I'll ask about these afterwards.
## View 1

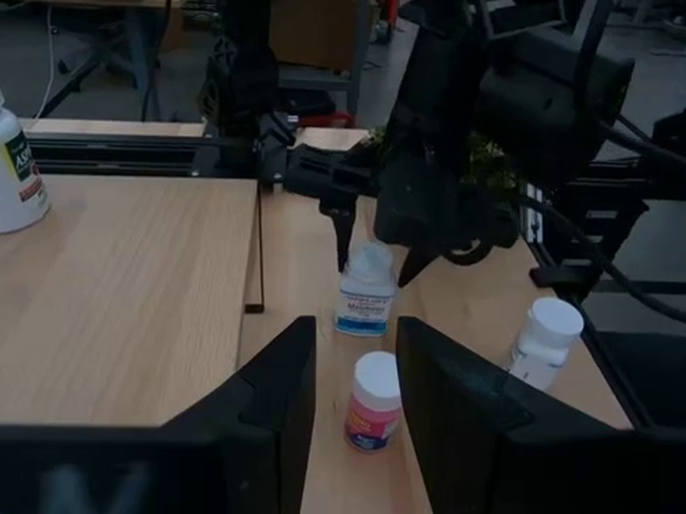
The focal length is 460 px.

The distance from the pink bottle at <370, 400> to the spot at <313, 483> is 8.1cm.
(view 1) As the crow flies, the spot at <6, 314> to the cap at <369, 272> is 26.0cm.
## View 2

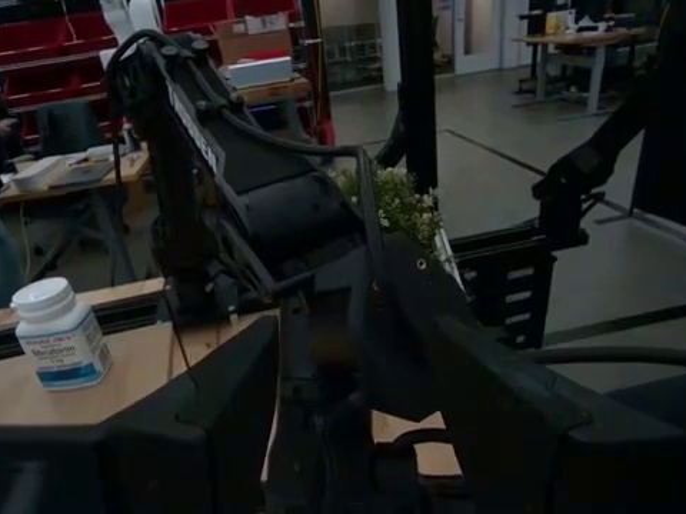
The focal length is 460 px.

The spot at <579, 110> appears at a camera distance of 507.0cm.
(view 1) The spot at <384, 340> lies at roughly 44.4cm from the camera.
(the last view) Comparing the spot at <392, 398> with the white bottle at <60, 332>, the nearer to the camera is the spot at <392, 398>.
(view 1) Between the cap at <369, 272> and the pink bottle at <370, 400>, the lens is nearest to the pink bottle.
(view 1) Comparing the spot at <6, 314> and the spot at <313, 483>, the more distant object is the spot at <313, 483>.
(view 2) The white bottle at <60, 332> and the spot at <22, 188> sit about 201.1cm from each other.
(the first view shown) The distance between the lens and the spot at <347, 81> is 256.1cm.
